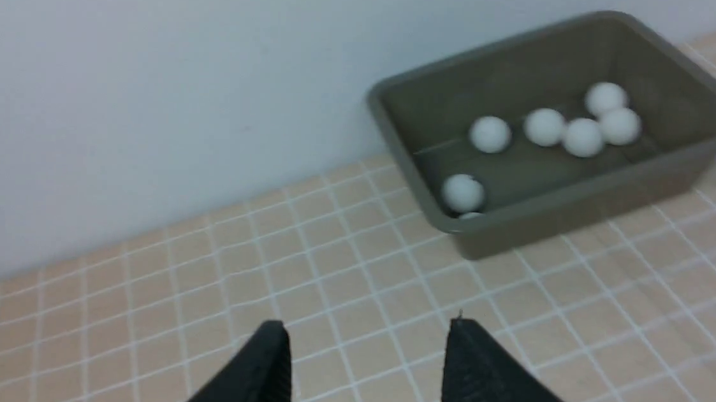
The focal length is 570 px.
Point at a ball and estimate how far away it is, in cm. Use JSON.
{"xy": [489, 134], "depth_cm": 61.8}
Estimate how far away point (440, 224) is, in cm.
47.6
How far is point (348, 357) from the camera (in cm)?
51.1
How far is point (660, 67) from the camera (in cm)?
57.7
